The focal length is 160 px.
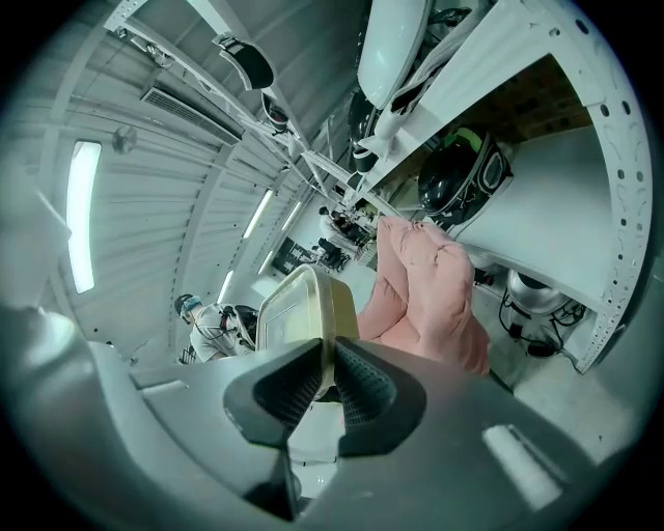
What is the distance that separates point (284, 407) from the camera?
0.207 feet

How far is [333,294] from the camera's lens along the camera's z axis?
130mm

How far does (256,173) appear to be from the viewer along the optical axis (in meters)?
2.71

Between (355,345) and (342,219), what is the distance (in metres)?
3.70

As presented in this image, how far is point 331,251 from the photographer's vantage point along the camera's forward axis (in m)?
4.66

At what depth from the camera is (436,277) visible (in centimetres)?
30.0

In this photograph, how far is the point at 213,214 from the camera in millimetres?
2357

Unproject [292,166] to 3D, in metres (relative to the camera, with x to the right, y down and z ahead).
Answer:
(-0.485, -1.186, 1.677)

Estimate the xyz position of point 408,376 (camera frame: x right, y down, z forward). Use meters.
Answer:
(0.034, 0.050, 0.057)

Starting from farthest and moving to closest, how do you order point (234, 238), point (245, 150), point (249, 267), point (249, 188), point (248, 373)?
1. point (249, 267)
2. point (234, 238)
3. point (249, 188)
4. point (245, 150)
5. point (248, 373)

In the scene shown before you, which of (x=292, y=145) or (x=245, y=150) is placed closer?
(x=292, y=145)

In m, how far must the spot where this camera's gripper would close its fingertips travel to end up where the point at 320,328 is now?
0.009

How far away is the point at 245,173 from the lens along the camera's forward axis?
241.8 cm

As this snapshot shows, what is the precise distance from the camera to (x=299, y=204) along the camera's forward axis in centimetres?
434.1

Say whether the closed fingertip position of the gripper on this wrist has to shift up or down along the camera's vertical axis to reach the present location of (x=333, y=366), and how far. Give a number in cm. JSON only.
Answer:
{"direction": "down", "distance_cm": 2.2}

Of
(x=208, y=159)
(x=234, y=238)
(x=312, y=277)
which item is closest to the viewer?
(x=312, y=277)

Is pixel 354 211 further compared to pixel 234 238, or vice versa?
pixel 234 238

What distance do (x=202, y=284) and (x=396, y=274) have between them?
4337 millimetres

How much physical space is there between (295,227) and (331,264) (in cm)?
158.8

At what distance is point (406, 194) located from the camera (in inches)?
40.49

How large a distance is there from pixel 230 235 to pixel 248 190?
1182mm

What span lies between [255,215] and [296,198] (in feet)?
5.42

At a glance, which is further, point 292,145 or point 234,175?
point 234,175

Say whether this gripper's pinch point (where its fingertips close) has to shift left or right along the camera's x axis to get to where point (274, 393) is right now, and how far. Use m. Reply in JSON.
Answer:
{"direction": "left", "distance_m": 0.020}

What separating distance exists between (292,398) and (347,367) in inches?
1.49

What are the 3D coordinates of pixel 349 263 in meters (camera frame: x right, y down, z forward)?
(0.504, -0.021, 4.665)

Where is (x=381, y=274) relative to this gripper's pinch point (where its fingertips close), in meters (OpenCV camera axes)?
(0.262, -0.003, 0.687)
